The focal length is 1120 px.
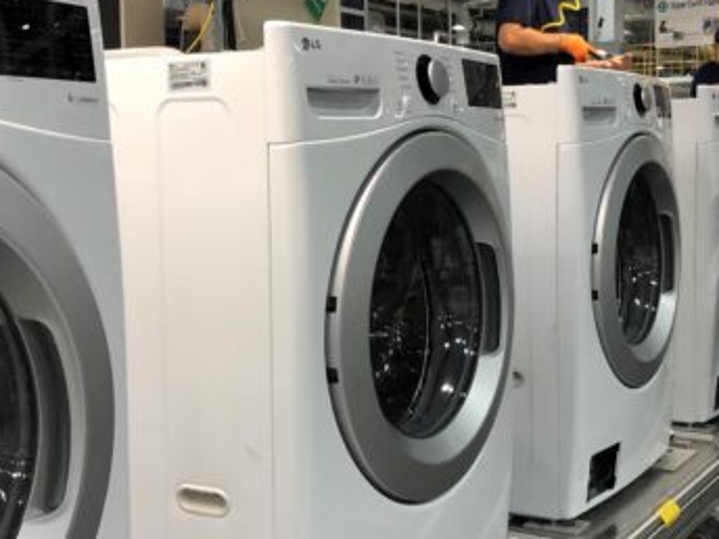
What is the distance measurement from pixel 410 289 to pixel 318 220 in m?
0.53

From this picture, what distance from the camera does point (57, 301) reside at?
1.24 m

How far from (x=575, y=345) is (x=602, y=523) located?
447 mm

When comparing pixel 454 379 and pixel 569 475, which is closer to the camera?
pixel 454 379

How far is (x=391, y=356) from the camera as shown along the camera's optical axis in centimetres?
210

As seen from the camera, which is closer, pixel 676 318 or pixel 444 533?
pixel 444 533

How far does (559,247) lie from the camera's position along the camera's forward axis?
2.57 m

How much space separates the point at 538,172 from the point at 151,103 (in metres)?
1.11

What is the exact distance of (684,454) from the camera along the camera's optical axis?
3280mm

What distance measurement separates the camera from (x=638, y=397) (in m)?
2.88

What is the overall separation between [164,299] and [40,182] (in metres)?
0.56

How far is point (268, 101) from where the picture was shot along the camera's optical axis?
1.63 metres

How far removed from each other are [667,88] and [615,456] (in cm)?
103

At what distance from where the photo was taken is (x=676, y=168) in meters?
3.58

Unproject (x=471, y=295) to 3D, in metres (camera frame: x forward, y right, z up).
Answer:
(2.22, 0.22, -0.05)

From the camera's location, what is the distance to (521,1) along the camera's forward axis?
3319mm

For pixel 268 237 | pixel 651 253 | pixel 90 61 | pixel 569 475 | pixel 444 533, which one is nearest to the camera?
pixel 90 61

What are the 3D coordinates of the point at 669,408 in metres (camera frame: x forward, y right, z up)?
(3.14, 0.87, -0.39)

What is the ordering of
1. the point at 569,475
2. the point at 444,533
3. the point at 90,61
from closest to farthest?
1. the point at 90,61
2. the point at 444,533
3. the point at 569,475

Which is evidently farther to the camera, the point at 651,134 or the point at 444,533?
the point at 651,134

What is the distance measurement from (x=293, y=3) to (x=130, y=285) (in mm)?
1174

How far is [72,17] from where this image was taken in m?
1.31

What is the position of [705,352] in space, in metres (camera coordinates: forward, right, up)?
(3.59, 1.11, -0.27)
